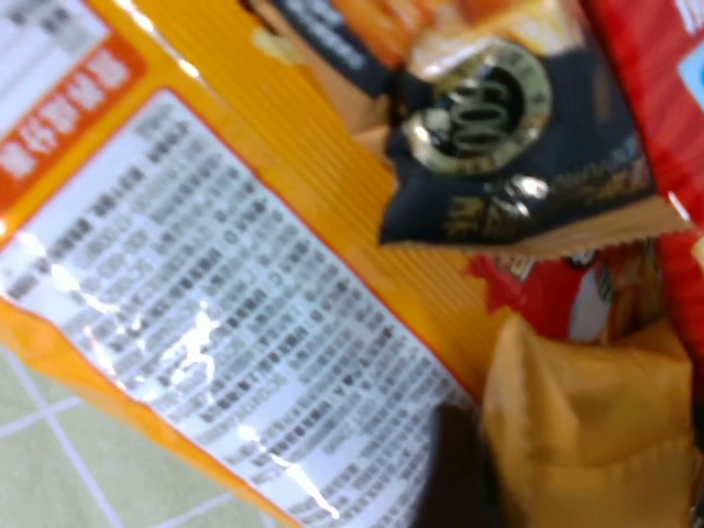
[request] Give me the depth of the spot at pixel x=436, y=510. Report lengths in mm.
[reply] 82
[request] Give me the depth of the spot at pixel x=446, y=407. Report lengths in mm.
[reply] 113
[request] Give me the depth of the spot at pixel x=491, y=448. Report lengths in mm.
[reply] 106
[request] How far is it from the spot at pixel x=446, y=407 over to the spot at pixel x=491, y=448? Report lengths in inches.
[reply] 0.4
